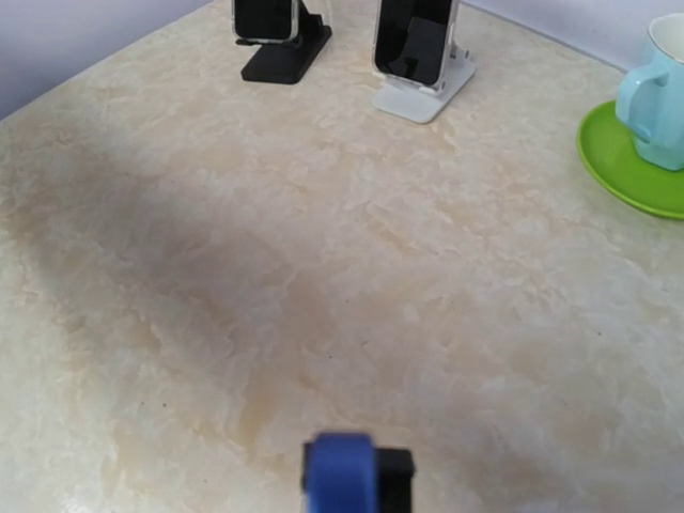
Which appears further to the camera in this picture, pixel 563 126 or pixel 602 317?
pixel 563 126

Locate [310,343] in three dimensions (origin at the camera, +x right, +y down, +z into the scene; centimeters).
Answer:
(-1.8, 6.0, 37.2)

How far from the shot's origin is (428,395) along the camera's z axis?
1.107ft

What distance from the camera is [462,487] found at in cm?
29.9

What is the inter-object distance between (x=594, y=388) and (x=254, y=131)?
37.9cm

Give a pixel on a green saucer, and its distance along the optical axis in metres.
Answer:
[631,159], 0.432 metres

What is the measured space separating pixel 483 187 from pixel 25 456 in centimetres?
40.8

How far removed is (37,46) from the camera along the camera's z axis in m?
0.646

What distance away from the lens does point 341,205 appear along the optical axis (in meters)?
0.449

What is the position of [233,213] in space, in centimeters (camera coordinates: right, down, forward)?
(-8.8, -3.7, 46.0)

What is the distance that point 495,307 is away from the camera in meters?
0.370

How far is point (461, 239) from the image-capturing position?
0.410 metres

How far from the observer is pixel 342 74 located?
0.568 meters

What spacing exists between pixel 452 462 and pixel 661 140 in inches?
11.77

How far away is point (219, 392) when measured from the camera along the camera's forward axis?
1.173 ft

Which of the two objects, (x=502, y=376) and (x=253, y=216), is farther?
(x=253, y=216)

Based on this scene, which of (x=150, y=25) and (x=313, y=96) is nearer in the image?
(x=313, y=96)

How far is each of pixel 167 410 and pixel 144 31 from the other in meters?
0.600
